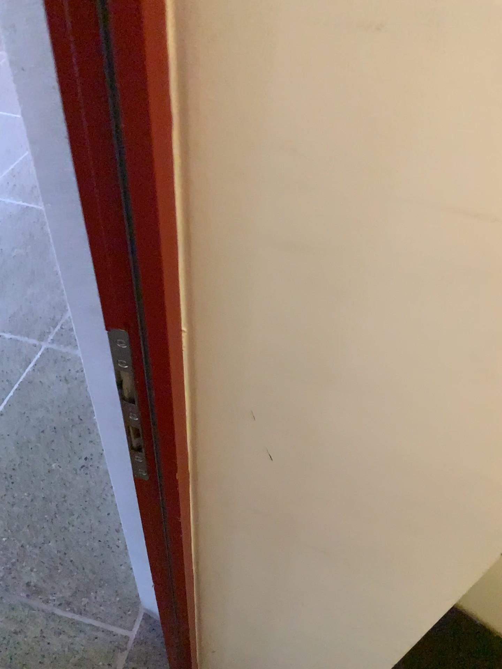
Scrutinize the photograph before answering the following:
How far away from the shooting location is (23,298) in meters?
1.99

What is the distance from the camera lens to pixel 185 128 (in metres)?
0.31

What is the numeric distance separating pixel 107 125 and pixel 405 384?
26cm

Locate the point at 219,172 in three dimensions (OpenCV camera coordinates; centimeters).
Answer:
(-2, -9, 32)

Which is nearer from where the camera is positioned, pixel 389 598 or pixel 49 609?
pixel 389 598

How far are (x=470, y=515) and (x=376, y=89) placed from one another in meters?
0.38

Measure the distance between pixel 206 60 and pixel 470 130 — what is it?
132 millimetres

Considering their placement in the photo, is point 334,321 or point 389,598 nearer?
point 334,321

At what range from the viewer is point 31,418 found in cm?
164

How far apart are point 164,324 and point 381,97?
203 millimetres

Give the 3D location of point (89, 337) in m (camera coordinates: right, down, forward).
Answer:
(-0.18, 0.01, 0.64)

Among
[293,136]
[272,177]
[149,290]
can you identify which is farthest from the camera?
[149,290]

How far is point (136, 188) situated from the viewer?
31 centimetres

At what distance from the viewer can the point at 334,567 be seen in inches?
25.6

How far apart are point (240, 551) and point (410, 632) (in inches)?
9.9

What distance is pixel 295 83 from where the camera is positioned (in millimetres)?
272

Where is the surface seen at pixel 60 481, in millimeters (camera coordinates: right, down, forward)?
(-512, 414, 1508)

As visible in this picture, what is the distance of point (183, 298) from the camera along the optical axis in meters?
0.40

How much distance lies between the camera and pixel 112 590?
132 centimetres

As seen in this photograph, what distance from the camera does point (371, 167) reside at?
29cm

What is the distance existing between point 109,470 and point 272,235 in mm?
634

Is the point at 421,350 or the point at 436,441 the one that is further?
the point at 436,441

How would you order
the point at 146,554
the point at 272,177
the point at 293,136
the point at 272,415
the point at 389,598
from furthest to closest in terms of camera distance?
the point at 146,554
the point at 389,598
the point at 272,415
the point at 272,177
the point at 293,136
